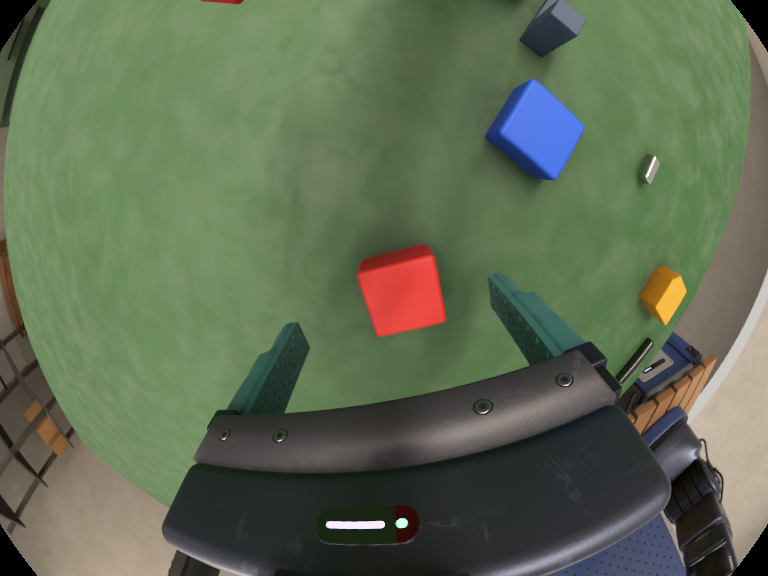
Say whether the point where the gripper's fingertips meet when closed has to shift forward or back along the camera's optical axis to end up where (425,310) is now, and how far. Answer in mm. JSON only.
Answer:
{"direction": "forward", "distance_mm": 25}

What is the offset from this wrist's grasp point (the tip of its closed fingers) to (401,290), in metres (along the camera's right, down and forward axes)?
(0.006, -0.014, 0.020)

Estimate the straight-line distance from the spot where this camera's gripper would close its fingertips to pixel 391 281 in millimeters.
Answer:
26

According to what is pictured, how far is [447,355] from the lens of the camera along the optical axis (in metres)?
0.23

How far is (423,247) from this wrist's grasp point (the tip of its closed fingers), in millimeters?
55

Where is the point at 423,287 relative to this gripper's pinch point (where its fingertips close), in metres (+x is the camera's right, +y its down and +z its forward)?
(0.019, -0.016, 0.019)

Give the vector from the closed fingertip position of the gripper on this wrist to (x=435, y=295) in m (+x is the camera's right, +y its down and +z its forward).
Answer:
(0.028, -0.010, 0.021)

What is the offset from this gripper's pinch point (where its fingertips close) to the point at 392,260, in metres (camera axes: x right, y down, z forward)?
(0.000, -0.033, 0.020)

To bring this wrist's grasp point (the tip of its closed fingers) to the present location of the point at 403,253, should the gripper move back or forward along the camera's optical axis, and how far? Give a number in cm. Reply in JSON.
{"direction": "forward", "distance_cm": 2.7}

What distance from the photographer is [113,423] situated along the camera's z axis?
1.187 feet

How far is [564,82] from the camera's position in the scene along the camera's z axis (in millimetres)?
132

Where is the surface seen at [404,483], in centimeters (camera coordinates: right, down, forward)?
(0.4, 3.6, 4.1)

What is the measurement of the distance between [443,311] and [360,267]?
6.2 cm

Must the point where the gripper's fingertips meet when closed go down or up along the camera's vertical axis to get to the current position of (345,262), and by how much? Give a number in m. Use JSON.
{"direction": "up", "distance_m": 0.034}

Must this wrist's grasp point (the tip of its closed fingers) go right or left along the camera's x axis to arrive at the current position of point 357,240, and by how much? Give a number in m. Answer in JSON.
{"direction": "left", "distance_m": 0.024}

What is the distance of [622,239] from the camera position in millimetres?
180

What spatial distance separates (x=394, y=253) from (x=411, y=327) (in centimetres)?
5.2

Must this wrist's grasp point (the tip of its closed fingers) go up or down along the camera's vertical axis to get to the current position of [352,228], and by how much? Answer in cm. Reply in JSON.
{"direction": "up", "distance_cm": 5.7}

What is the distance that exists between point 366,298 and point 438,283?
0.05 meters

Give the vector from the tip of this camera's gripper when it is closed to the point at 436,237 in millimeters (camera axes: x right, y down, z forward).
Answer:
(32, -51, 35)
